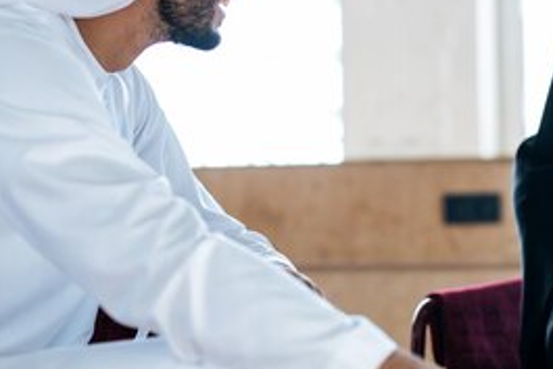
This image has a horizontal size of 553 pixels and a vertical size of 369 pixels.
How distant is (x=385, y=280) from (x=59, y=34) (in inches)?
98.3

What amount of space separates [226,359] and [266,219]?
2.85 meters

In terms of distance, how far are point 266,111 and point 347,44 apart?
383 millimetres

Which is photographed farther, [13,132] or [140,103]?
[140,103]

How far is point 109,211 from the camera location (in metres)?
2.24

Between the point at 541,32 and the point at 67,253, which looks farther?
the point at 541,32

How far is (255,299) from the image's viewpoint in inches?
84.5

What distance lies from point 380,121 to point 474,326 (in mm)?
2458

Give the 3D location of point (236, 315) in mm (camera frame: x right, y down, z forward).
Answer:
(-44, 147, 2159)

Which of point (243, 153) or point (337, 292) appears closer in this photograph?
point (337, 292)

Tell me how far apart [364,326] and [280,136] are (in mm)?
3880

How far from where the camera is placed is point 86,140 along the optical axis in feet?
7.44

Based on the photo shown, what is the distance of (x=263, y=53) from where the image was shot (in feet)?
19.6

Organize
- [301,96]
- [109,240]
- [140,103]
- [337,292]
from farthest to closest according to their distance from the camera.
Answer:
[301,96] > [337,292] > [140,103] > [109,240]

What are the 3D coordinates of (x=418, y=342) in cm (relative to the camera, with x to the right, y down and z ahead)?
(24, 26, 319)

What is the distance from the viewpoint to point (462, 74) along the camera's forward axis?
18.7ft

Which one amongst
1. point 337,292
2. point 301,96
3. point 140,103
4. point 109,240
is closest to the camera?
point 109,240

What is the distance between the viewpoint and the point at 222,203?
5076mm

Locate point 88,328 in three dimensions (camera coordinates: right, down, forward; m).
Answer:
(-0.26, 0.20, 2.73)

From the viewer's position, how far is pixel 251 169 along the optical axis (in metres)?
5.03

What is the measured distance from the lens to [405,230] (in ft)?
16.3

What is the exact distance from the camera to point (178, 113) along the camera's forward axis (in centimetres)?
606

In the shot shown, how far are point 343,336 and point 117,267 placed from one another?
29cm
